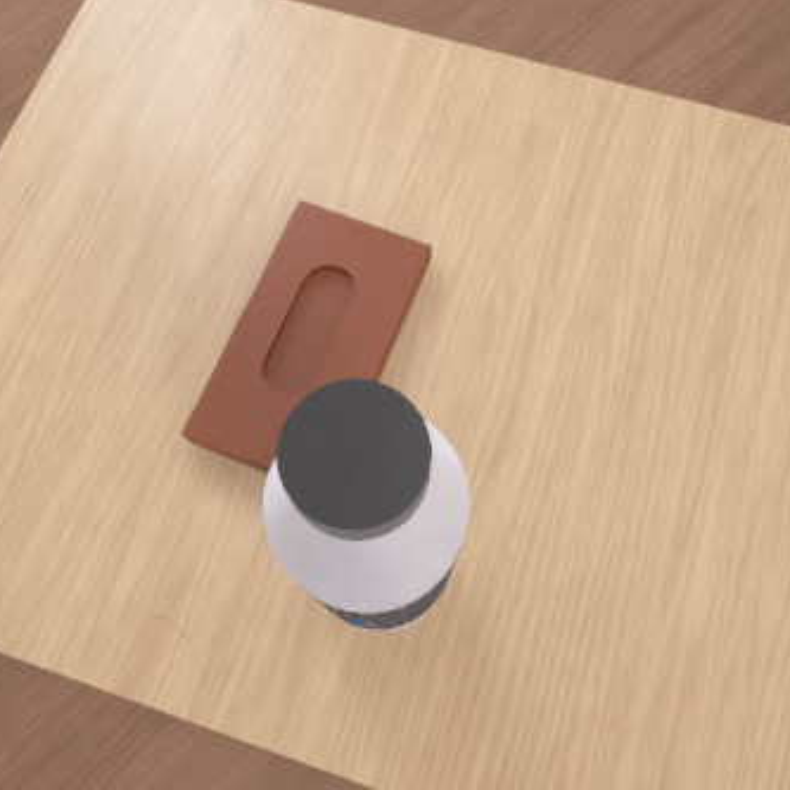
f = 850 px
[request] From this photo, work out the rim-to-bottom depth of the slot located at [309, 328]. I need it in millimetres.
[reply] Around 5 mm
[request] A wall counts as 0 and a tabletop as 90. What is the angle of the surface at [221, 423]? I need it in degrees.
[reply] Around 90 deg
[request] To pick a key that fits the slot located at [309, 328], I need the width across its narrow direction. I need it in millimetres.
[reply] Around 22 mm
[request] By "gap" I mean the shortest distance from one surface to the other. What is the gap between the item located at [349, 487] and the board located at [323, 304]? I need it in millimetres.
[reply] Around 5 mm
